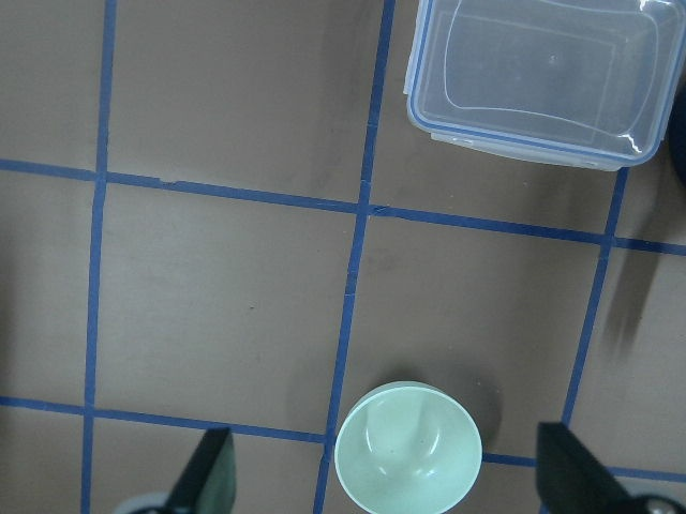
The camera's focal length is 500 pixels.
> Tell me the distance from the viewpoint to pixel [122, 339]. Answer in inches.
19.4 in.
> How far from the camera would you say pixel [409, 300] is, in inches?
19.2 in.
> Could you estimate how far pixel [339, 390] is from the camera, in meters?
0.505 m.
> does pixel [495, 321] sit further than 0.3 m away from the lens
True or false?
True.
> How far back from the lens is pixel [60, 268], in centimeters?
48.1 cm.
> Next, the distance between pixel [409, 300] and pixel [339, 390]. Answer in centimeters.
11.7 cm.
